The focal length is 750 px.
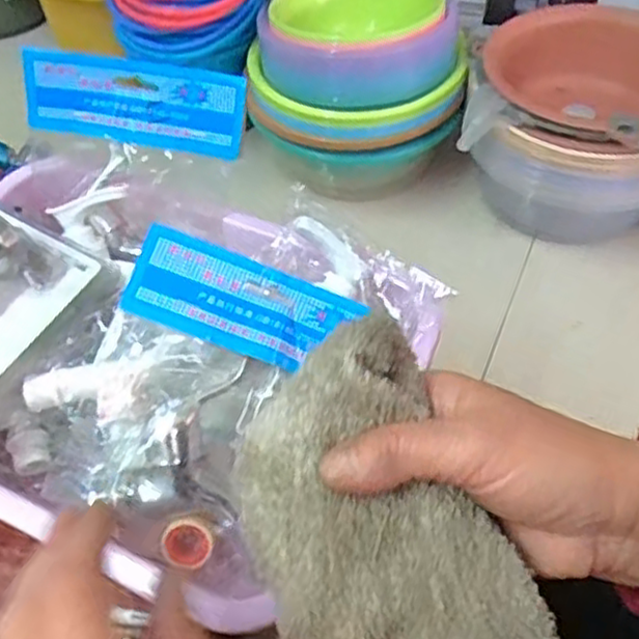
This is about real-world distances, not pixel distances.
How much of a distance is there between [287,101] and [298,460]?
931 mm

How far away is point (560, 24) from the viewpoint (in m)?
1.166

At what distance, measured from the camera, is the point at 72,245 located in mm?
457

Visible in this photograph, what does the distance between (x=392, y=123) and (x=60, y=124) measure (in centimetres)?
74.1

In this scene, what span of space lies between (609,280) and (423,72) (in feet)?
1.416

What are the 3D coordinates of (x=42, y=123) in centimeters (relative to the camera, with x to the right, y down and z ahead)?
(-17.4, -12.3, 46.9)

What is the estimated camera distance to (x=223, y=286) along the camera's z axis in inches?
15.45

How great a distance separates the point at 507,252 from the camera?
1.181m

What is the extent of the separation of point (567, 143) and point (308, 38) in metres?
0.393

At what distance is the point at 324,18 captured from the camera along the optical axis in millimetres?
1144

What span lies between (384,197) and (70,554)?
3.387ft

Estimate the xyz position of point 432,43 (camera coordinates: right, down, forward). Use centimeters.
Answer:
(15.4, -37.9, 102.8)

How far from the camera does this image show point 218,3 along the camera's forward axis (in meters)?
1.124

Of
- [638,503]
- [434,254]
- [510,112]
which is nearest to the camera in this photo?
[638,503]

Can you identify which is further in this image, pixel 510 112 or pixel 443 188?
pixel 443 188

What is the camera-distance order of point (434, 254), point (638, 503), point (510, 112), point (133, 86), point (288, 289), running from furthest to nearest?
point (434, 254) > point (510, 112) > point (133, 86) > point (288, 289) > point (638, 503)

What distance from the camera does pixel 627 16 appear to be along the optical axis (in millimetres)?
1134

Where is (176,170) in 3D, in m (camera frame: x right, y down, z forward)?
(-0.088, -0.092, 0.463)

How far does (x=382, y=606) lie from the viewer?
10.57 inches

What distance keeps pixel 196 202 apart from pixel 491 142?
27.74 inches

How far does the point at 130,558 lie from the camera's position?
1.127 feet

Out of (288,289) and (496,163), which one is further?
(496,163)

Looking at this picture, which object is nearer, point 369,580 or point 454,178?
point 369,580
